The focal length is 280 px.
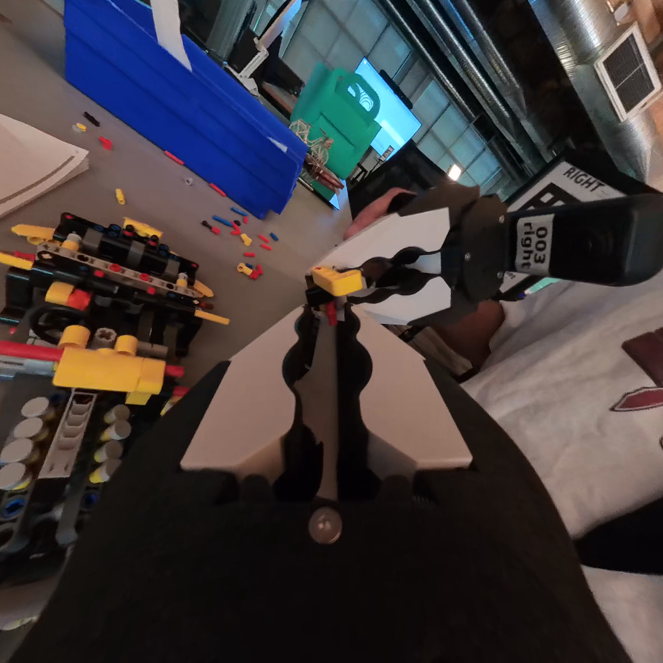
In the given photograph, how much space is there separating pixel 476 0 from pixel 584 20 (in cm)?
234.1

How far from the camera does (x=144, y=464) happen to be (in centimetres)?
6.3

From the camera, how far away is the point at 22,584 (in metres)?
0.09

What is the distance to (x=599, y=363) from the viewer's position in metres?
0.23

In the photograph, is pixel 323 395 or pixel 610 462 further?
pixel 323 395

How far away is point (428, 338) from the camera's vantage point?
2.81m

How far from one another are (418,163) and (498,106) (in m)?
5.46

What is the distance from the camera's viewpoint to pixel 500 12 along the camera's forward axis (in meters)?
3.75

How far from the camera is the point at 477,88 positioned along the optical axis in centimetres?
487.9

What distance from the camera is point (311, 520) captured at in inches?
1.99

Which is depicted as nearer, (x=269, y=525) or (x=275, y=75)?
(x=269, y=525)

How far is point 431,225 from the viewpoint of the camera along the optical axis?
17.5 centimetres

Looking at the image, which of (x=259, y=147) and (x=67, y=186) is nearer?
(x=67, y=186)

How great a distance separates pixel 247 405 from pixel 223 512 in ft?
0.10

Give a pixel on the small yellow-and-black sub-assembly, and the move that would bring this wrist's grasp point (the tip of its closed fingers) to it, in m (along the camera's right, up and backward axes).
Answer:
(332, 287), offset (0.000, 0.006, 0.023)

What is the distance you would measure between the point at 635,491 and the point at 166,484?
0.26 m

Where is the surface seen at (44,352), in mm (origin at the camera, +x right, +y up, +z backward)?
(-99, -7, -96)

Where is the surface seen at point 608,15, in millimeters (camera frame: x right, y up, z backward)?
(2383, 2721, -2392)
